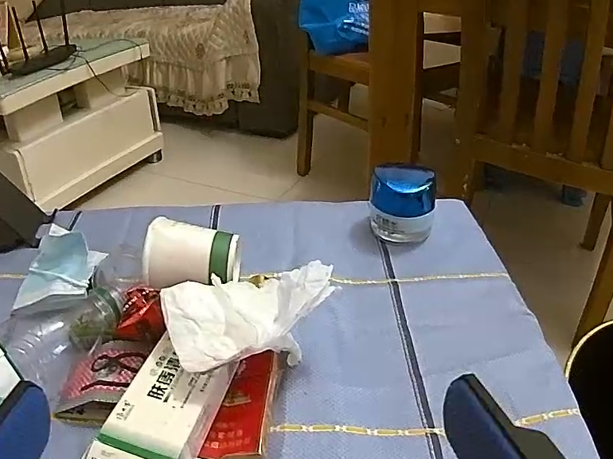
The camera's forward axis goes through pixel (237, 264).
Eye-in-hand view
Tell me the coordinates of the blue-lidded jar in the camera's frame of reference, where the axes are x forward, y right, z down, in millimeters. Answer: [446, 149, -41]
With axes x forward, y right, z down, give the vector in millimeters that goes from the camera to the blue face mask. Answer: [419, -165, 22]
Roughly where is the tipped paper cup relative to the camera, in millimeters? Use x forward, y right, z down for the axes and give x, y, z. Answer: [387, -45, 3]
Tell me the coordinates of the crumpled tissue in the camera's frame of reference, where the axes are x forward, y right, z down, in millimeters. Answer: [296, -3, 44]
What is the camera-relative position of the red pack, in millimeters, with the axes x forward, y right, z down? Answer: [287, -3, 104]
